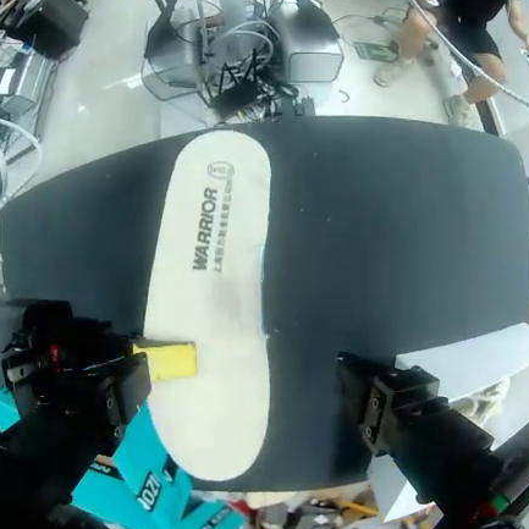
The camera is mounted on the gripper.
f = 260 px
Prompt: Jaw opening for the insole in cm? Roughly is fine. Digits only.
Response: 7

